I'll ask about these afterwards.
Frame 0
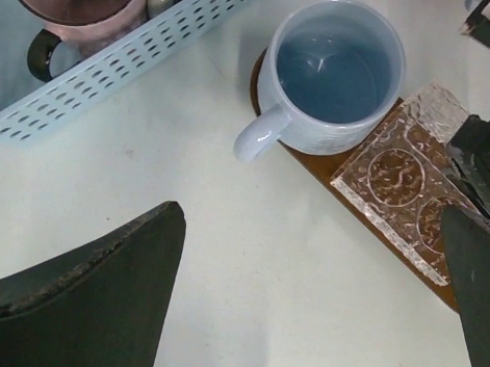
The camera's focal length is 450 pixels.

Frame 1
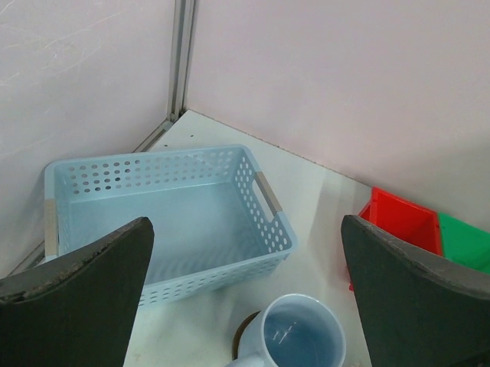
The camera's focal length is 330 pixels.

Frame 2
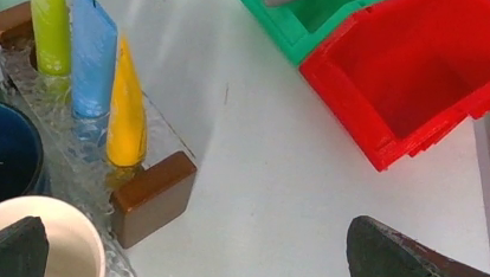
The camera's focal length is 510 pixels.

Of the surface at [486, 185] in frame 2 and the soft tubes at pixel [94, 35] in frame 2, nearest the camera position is the soft tubes at pixel [94, 35] in frame 2.
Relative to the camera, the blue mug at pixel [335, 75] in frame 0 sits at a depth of 35.4 centimetres.
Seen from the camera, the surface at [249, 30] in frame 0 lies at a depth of 40.0 centimetres.
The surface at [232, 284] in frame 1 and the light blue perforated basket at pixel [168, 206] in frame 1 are 16.7 centimetres apart.
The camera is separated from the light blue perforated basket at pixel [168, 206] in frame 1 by 54.2 centimetres.
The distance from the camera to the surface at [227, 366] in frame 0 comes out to 37.8 centimetres.
